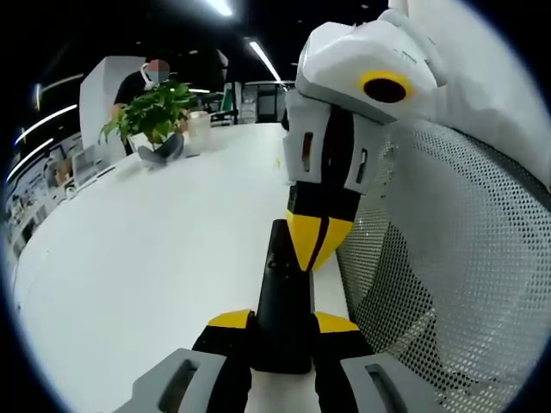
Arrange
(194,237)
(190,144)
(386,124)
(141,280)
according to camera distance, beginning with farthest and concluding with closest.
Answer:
(190,144)
(194,237)
(141,280)
(386,124)

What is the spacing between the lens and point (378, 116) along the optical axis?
0.10 meters

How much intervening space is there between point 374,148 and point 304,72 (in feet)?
0.27

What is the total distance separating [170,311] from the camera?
12.3cm

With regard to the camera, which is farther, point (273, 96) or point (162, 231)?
point (273, 96)

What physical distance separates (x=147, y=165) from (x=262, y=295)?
59.0 cm

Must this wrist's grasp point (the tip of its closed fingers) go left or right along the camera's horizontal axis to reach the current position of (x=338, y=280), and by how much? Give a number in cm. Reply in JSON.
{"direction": "right", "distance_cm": 5.2}

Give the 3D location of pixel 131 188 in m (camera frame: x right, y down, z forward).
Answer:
(-0.404, -0.091, 0.344)

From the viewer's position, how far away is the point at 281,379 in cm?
8.9

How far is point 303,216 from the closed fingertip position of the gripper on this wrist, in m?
0.06

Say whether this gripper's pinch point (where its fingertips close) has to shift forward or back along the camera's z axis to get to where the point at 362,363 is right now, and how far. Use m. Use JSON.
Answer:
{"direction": "back", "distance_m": 0.074}

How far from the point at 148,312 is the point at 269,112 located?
6255 millimetres

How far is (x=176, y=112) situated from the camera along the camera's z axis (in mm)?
453

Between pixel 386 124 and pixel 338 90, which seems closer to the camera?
pixel 338 90

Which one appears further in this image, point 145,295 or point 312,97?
point 145,295

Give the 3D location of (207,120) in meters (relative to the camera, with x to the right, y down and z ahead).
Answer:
(-0.255, -0.335, 0.493)

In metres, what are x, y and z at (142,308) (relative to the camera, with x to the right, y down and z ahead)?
(-0.136, 0.082, 0.118)

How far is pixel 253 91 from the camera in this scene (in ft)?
15.48

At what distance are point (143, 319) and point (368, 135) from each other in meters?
0.25

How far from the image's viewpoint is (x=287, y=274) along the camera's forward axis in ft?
0.47

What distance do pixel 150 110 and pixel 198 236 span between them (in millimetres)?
521

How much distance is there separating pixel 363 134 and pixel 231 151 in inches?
20.00

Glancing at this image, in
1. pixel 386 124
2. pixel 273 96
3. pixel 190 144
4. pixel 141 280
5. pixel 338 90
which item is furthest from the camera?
pixel 273 96

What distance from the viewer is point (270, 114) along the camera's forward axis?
5.21 meters

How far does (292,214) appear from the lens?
0.14 m

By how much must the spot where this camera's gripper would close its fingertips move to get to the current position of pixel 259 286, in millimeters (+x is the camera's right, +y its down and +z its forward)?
(-20, 6, 30)

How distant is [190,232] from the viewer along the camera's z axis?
21.1 centimetres
